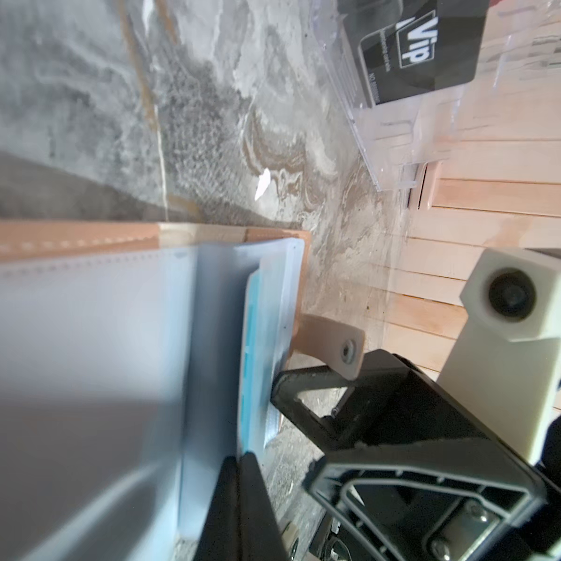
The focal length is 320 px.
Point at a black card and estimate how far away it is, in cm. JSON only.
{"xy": [415, 45], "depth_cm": 14.8}
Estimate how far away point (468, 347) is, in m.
0.143
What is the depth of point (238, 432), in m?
0.098
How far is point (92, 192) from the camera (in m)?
0.063
